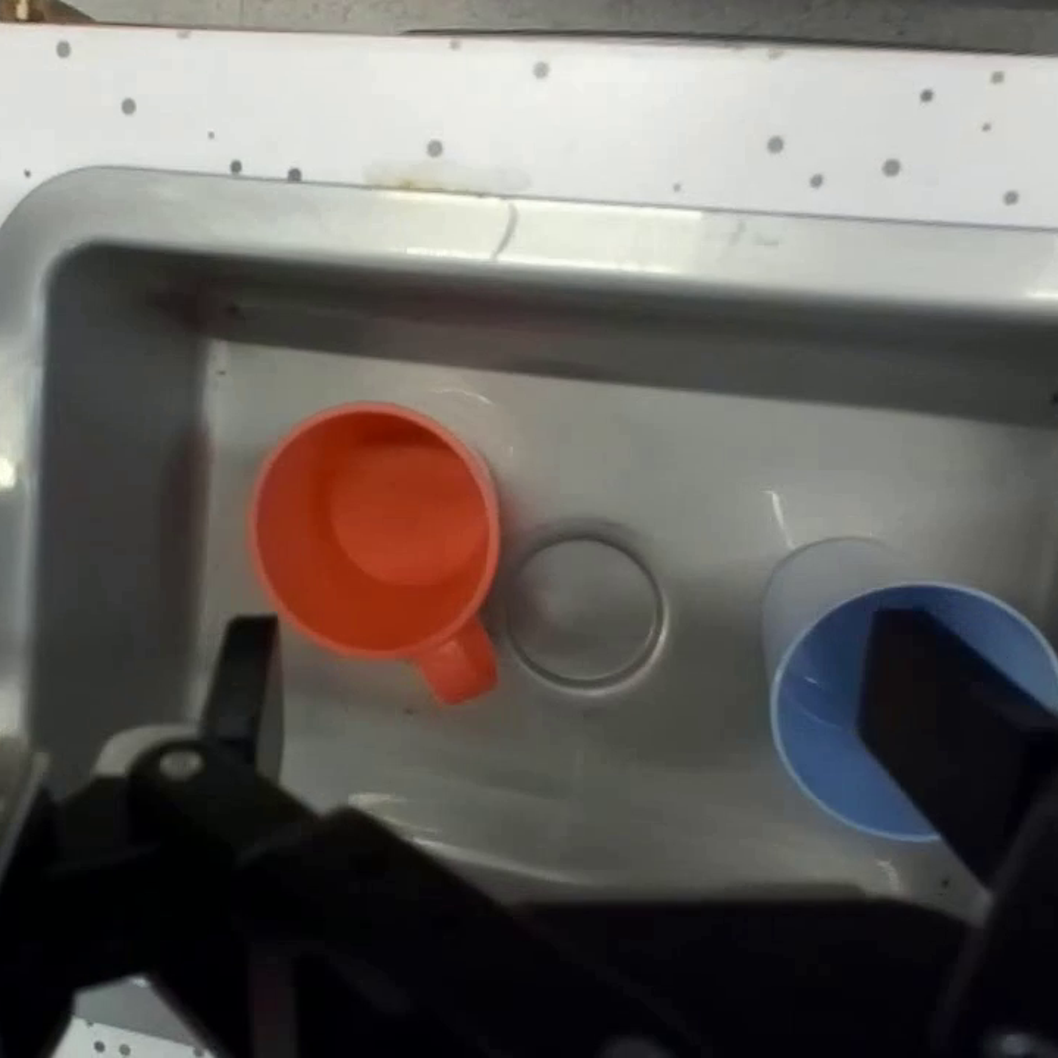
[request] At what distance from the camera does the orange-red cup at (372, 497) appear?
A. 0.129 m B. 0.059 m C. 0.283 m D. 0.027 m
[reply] C.
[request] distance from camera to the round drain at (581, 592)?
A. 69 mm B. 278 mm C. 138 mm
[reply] B.
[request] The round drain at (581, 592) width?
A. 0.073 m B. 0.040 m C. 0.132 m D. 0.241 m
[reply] B.
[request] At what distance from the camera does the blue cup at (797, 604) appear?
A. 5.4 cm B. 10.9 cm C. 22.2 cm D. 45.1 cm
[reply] C.
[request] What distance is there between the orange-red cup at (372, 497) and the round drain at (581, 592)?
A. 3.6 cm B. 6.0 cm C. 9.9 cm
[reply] B.
